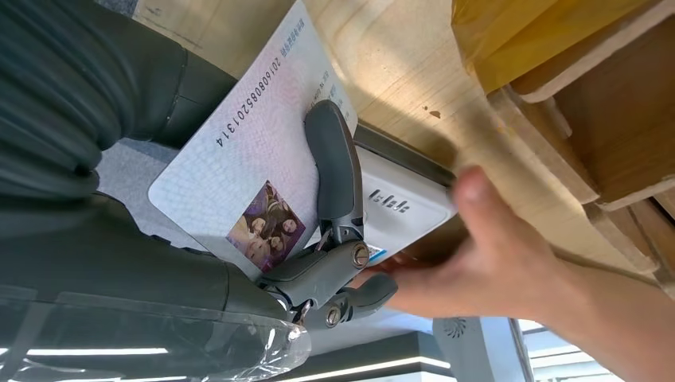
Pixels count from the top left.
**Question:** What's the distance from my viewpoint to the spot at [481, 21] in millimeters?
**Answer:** 90 mm.

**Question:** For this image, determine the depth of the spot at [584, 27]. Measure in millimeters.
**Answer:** 66 mm.

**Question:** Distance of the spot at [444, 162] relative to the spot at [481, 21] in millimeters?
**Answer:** 108 mm.

